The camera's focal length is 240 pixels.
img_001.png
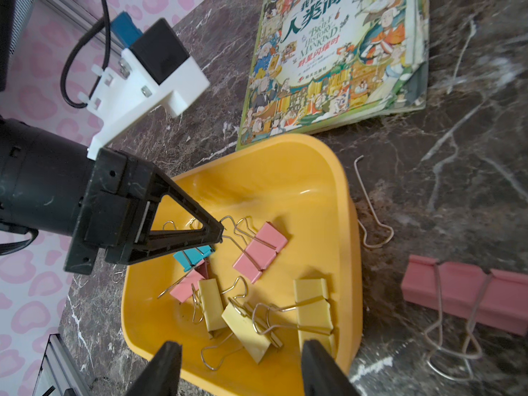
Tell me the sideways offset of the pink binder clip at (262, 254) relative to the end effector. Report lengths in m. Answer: Right: 0.022 metres
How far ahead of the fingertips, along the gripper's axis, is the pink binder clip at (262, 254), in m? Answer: Around 0.126 metres
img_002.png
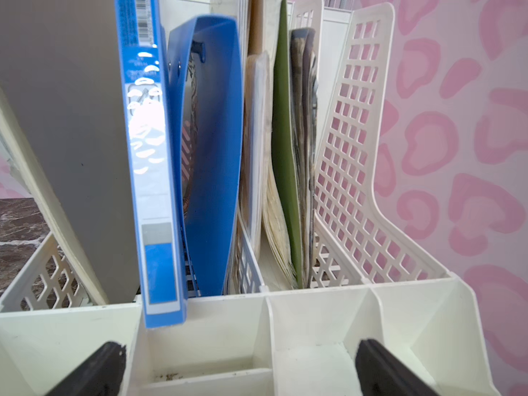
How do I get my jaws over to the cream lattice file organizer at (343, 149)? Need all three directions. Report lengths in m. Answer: Right: 0.147 metres, up: 0.014 metres, forward: 0.284 metres
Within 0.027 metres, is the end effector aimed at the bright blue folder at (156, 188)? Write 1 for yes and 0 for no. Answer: 0
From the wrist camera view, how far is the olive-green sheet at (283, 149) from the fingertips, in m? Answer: Around 0.141 metres
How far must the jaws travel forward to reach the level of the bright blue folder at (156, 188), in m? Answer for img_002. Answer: Around 0.044 metres
